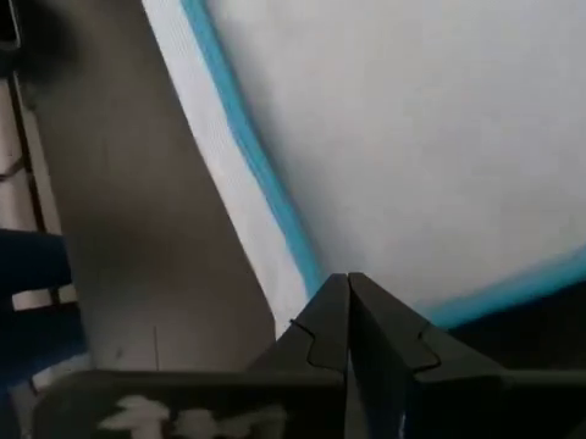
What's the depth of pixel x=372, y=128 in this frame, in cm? Pixel x=372, y=128 sits about 11.5 cm away.
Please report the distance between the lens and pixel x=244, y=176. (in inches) 5.5 in, roughly.
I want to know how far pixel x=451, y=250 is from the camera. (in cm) 10.4 cm or so.
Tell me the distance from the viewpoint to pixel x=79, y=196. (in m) Close to 0.195 m.
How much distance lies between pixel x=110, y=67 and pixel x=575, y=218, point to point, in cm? ~18.6 cm
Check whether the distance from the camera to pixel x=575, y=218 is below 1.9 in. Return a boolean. false
